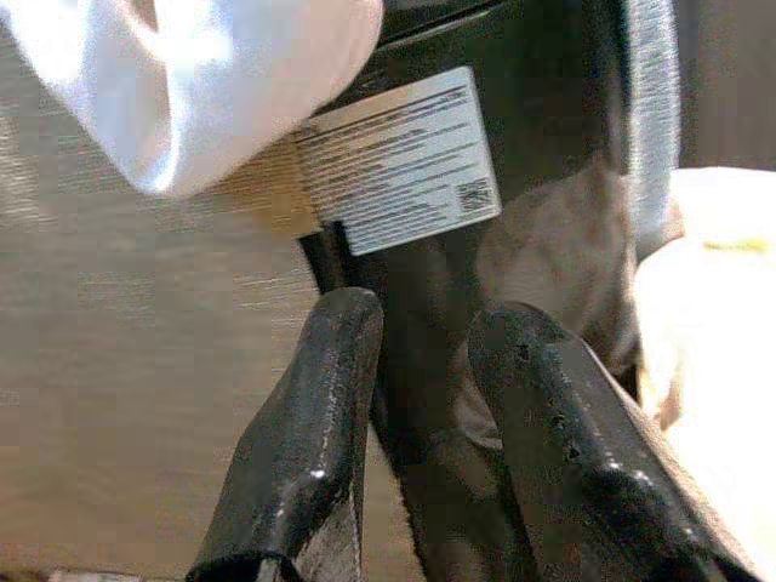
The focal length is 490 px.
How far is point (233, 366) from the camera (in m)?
0.19
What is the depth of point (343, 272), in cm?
17.2
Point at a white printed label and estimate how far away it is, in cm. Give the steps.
Location: (400, 159)
Endpoints: (309, 191), (486, 139)
Size in pixels = √((486 - 309)² + (191 - 139)²) = 184 px
True size ≈ 5.8 cm
Distance = focal length × true size / size in pixels = 490 × 5.8 / 184 = 15.4 cm
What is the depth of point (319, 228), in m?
0.16
